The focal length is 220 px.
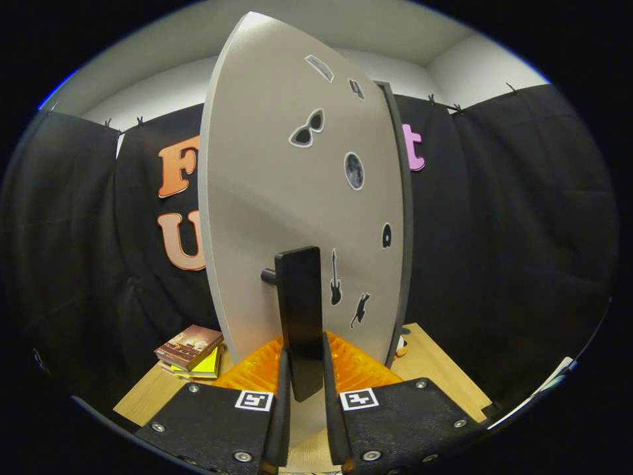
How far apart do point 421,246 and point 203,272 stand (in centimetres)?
96.2

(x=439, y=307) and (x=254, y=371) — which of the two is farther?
(x=439, y=307)

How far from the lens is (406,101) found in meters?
0.84

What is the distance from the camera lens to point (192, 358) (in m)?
0.48

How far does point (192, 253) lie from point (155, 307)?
0.44 metres

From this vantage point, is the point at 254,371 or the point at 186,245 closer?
the point at 254,371

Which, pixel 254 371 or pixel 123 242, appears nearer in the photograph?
pixel 254 371

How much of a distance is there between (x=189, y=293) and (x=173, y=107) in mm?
1275

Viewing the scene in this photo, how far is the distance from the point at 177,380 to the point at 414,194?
1253 millimetres

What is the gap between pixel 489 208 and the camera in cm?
81.6

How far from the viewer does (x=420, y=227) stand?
88.8 cm

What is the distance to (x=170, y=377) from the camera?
0.45 meters

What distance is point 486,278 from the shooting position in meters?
0.85

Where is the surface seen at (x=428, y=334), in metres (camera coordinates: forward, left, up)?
(0.937, -0.611, -0.584)

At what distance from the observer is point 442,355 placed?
1.946 ft

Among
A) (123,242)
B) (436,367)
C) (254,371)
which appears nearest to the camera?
(254,371)

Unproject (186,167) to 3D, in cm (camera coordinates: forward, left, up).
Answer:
(79.4, 57.6, 36.9)

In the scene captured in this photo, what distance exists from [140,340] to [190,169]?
3.410ft

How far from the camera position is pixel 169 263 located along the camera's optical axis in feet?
2.70

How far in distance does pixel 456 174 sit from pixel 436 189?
0.17 meters

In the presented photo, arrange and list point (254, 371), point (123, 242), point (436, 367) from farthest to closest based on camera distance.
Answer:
1. point (123, 242)
2. point (436, 367)
3. point (254, 371)

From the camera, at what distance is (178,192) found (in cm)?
79.5

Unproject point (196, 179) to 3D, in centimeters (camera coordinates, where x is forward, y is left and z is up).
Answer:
(79.4, 51.0, 29.0)
